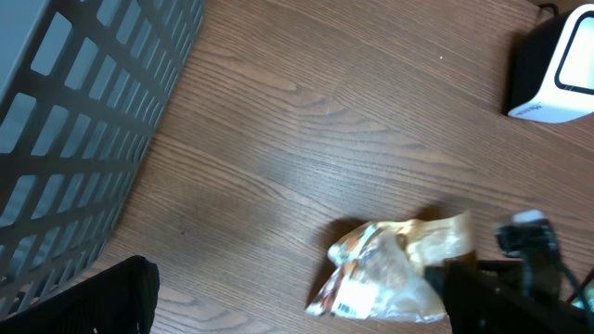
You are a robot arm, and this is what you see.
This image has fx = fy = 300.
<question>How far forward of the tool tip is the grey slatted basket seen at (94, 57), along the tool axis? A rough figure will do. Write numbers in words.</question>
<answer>One hundred millimetres.</answer>
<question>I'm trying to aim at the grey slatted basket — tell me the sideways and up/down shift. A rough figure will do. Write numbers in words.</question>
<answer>Left one hundred ten millimetres; up fifty-five millimetres.</answer>
